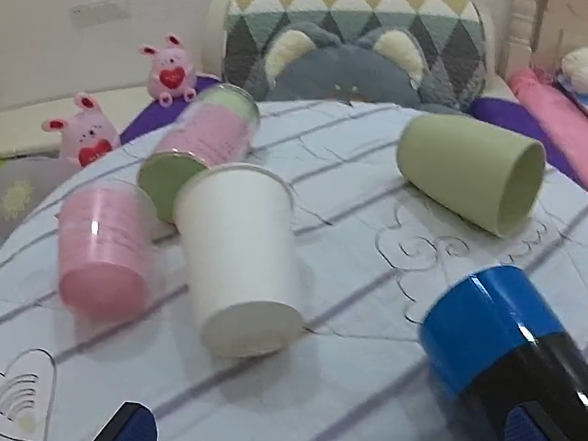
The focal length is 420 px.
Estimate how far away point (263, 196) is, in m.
0.23
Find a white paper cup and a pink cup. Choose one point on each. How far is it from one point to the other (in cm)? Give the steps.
White paper cup: at (232, 215), depth ≈ 21.3 cm
Pink cup: at (106, 249), depth ≈ 21.4 cm
Difference across the image ≈ 7.7 cm
Depth difference = 21.4 - 21.3 = 0.1 cm
Total distance = sqrt(difference across the image^2 + depth difference^2) = sqrt(7.7^2 + 0.1^2) = 7.7 cm
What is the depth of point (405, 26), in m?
0.90
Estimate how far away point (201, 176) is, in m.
0.22
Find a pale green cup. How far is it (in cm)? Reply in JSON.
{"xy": [480, 168], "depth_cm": 27.0}
